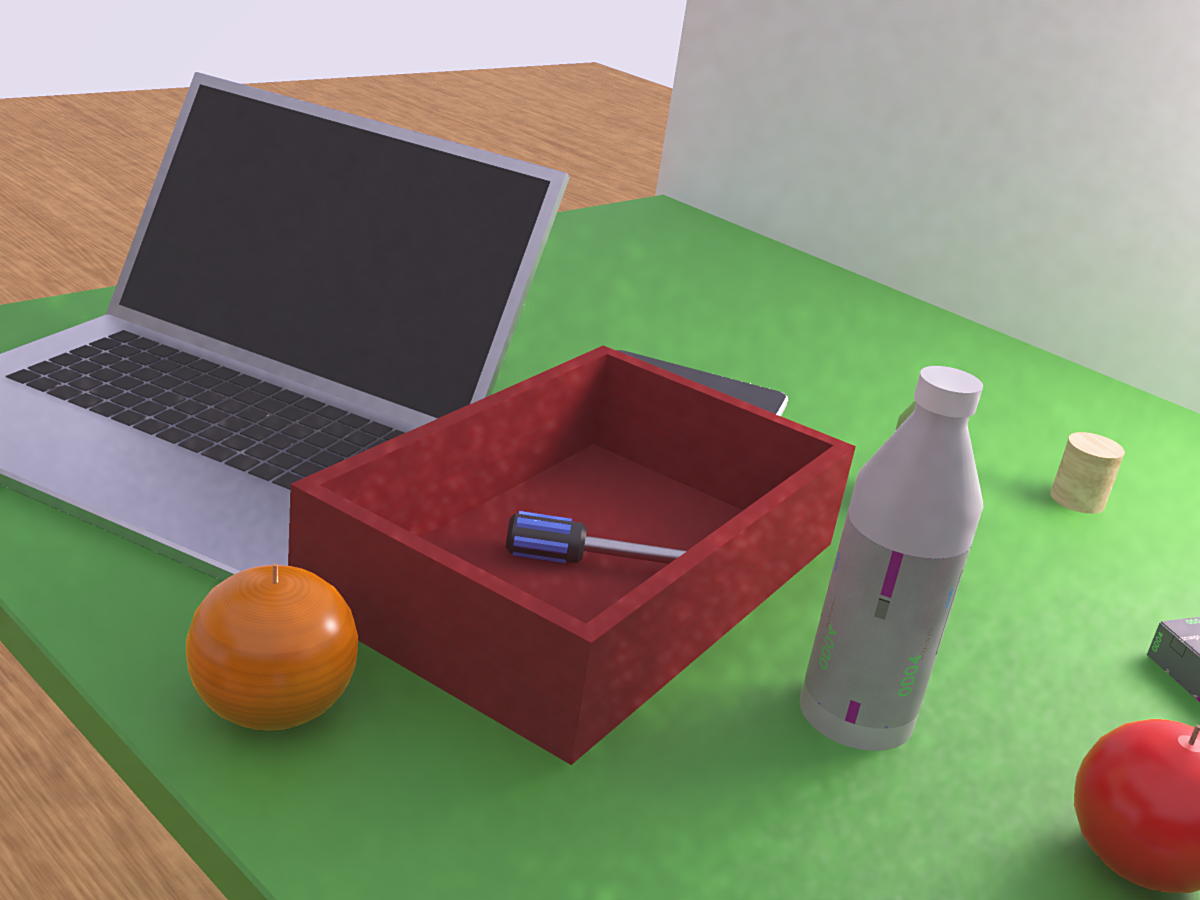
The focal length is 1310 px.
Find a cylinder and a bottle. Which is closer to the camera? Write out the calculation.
Cylinder: at (1087, 472), depth ≈ 96.1 cm
Bottle: at (897, 571), depth ≈ 64.5 cm
Comparison: 64.5 < 96.1
Answer: bottle
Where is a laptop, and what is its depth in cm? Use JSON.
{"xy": [274, 322], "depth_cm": 97.3}
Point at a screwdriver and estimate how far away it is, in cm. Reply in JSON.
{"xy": [571, 541], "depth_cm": 79.6}
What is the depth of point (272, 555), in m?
0.758
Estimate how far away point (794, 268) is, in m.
1.388
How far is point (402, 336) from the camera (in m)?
0.939
